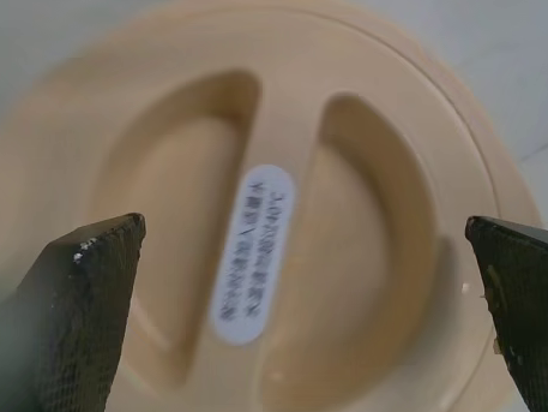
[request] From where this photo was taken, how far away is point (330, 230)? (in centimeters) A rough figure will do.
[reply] Roughly 11 cm from the viewpoint.
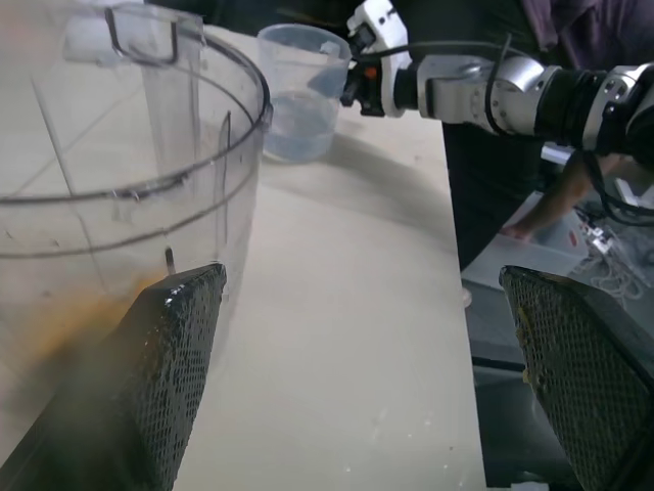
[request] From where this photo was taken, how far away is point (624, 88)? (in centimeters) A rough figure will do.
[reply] Roughly 29 cm from the viewpoint.
